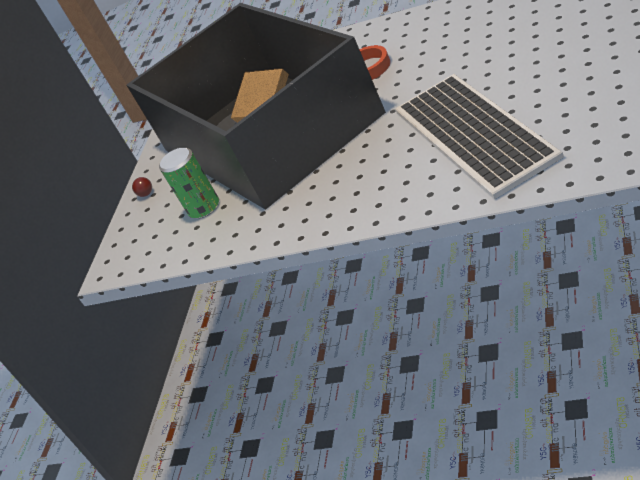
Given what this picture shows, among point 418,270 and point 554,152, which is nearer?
point 554,152

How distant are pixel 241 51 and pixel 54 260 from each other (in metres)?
0.61

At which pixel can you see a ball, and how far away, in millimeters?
[142,186], 1906 millimeters

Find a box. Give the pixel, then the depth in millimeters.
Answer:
(257,90), 1905 millimeters

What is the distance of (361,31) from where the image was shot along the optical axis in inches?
82.53

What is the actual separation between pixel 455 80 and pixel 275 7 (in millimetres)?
2177

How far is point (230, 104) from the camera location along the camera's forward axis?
2.07 m

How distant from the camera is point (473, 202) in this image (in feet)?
5.04

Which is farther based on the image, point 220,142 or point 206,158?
point 206,158

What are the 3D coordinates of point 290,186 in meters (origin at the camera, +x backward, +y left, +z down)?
(-1.754, 0.053, -0.096)

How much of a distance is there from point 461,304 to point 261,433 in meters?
0.54

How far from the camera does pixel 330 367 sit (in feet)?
7.39

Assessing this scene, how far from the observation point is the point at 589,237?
88.29 inches

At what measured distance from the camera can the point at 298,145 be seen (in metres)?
1.73

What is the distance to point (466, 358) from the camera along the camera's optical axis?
2.12 meters

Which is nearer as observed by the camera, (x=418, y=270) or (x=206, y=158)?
(x=206, y=158)

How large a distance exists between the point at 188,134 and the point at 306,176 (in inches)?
9.45

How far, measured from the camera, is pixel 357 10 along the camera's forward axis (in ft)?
11.60

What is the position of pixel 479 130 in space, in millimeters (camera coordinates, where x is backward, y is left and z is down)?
(-1640, -269, -184)
